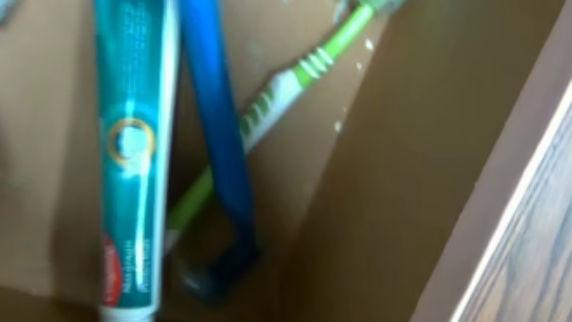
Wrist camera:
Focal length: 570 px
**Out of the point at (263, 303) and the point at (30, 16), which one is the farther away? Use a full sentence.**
Checking the point at (263, 303) against the point at (30, 16), the farther from the camera turns out to be the point at (263, 303).

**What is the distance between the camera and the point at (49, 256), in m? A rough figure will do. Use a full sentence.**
The depth at the point at (49, 256) is 0.21 m.

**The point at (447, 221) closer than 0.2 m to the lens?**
yep

